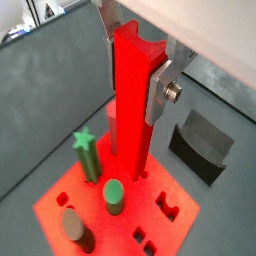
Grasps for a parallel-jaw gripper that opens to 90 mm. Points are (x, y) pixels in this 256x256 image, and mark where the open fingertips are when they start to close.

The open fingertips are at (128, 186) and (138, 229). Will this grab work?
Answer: No

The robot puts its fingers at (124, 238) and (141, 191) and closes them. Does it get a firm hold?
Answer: No

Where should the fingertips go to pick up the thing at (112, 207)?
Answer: [[99, 204], [128, 195]]

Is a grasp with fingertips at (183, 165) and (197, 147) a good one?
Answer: Yes

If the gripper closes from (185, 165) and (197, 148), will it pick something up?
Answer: Yes

